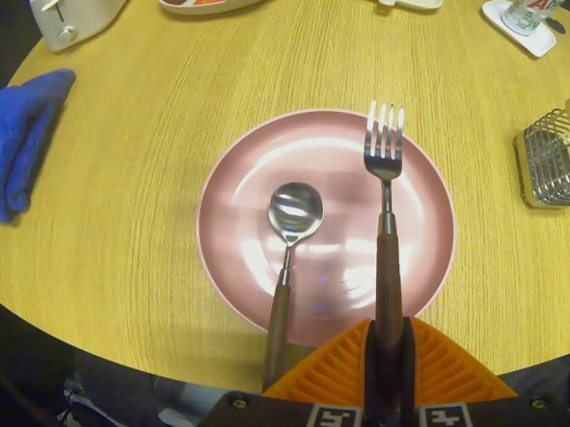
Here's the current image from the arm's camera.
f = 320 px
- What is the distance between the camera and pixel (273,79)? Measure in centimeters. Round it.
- about 30 cm
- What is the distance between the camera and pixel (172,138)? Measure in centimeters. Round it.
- about 29 cm
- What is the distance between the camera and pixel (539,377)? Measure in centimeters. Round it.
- about 81 cm
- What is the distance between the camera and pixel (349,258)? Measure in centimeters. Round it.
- about 25 cm
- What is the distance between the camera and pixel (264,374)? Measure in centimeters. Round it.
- about 20 cm
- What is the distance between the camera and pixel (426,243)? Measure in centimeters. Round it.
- about 24 cm
